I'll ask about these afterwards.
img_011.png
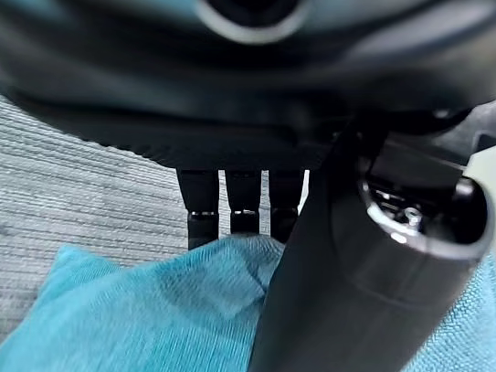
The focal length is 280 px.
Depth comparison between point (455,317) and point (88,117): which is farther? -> point (455,317)
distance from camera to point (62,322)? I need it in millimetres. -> 97
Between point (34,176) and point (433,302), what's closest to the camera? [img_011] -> point (433,302)
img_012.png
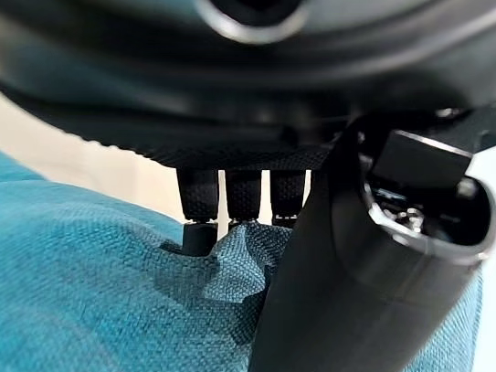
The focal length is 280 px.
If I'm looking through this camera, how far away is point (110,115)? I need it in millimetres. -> 68
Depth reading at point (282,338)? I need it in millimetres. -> 86
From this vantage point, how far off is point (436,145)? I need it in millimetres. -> 60
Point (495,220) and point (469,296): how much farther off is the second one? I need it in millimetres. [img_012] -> 36
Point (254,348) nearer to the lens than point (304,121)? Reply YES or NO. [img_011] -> NO
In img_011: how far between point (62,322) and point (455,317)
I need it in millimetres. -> 139
